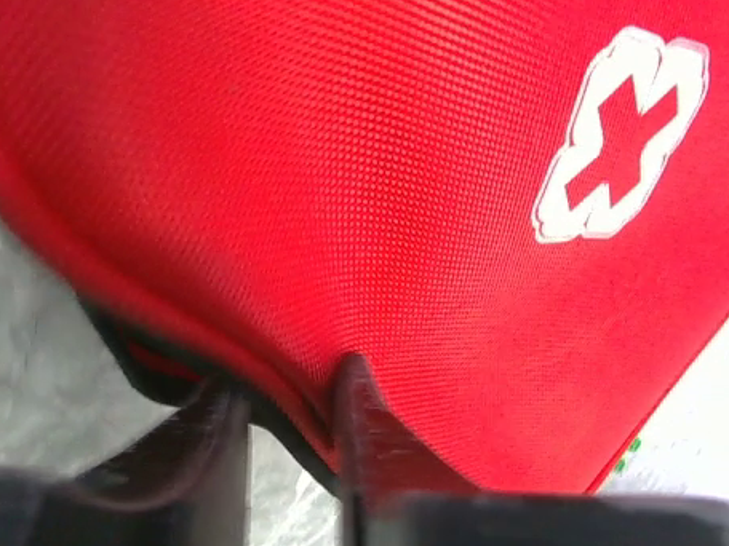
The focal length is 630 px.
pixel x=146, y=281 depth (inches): 5
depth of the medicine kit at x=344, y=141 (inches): 6
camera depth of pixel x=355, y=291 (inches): 6
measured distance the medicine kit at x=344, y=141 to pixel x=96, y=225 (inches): 2
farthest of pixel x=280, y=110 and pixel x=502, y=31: pixel x=502, y=31
